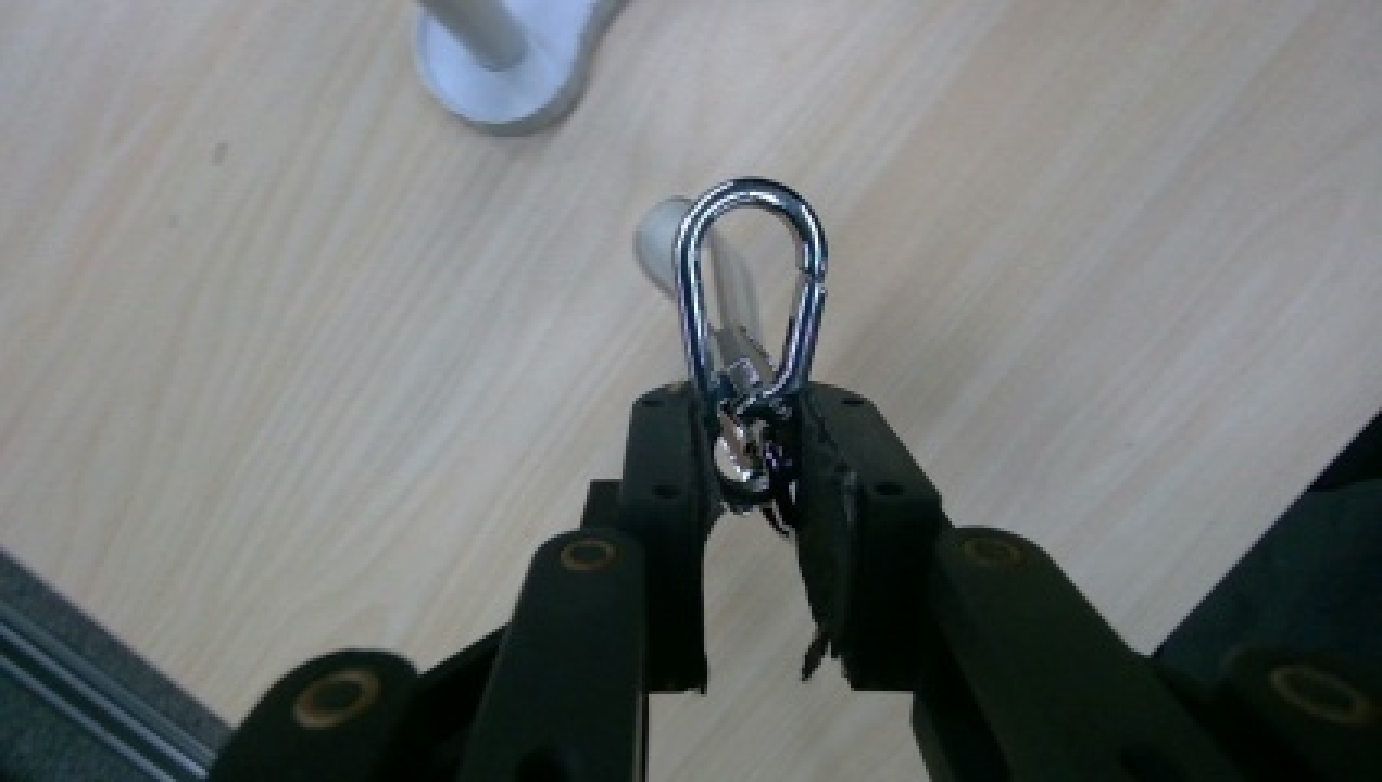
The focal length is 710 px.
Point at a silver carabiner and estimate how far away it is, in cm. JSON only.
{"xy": [754, 402], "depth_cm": 10.3}
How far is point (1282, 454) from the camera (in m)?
0.253
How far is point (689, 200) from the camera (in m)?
0.255
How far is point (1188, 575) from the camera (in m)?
0.261
